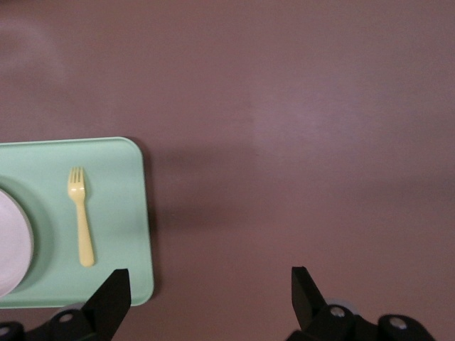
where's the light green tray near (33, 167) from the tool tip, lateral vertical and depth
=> Left 11 inches; up 1 inch; forward 10 inches
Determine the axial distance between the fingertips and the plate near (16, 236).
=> 10 inches
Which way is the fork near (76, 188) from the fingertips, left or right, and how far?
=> Left 9 inches
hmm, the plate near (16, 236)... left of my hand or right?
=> Left
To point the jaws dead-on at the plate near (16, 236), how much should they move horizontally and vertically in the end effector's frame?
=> Left 13 inches; down 3 inches
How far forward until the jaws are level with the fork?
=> 10 inches
